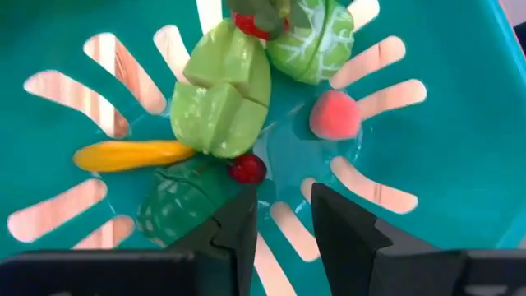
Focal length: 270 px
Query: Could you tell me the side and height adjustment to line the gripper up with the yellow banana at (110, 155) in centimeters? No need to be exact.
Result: I'd say 10 cm left and 0 cm up.
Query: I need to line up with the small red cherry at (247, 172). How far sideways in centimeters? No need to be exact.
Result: It comes to 2 cm left.
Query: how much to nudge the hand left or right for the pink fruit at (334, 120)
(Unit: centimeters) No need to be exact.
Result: Close to 3 cm right.
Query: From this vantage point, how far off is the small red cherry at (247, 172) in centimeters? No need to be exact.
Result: Looks like 16 cm.
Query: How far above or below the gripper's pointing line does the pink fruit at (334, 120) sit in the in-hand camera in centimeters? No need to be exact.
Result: I'd say 2 cm up.
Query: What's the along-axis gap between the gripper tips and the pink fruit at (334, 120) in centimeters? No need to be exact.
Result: That'd be 6 cm.
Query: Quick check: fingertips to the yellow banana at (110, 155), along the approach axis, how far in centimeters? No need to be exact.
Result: Roughly 4 cm ahead of the tips.
